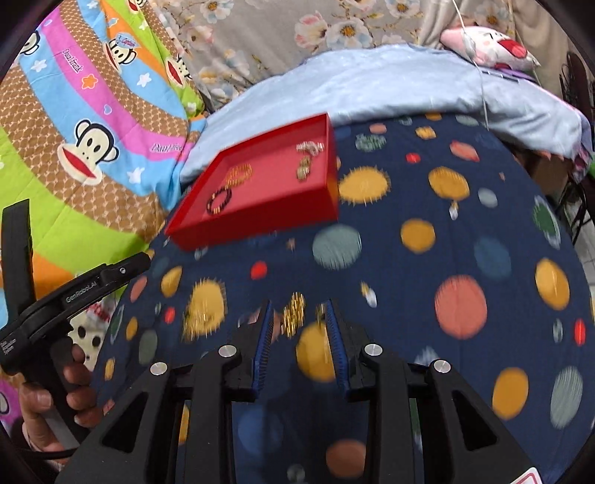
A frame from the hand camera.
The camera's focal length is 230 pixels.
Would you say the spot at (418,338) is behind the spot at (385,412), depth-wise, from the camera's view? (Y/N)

Y

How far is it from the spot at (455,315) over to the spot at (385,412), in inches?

5.2 inches

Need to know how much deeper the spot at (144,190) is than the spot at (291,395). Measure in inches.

13.1 inches

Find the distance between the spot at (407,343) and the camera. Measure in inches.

5.8 inches

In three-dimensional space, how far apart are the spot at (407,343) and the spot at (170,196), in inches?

22.5 inches

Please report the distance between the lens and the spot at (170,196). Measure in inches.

19.7 inches

